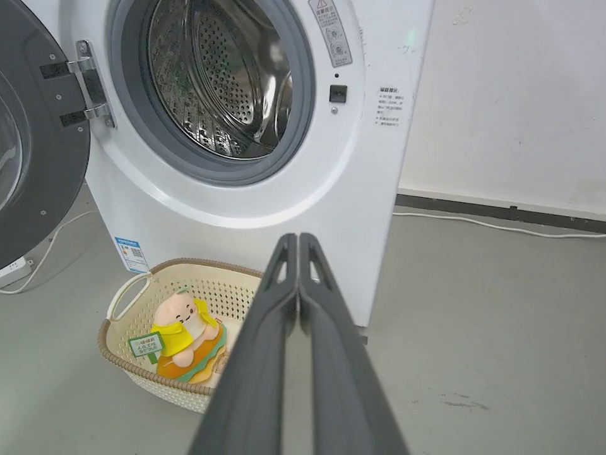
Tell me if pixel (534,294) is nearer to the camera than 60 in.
Yes.
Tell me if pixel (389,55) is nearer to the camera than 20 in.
Yes.
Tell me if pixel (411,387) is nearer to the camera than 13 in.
No.
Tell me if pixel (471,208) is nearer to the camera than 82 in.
Yes.
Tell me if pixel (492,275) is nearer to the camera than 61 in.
Yes.
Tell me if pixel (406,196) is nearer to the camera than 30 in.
No.
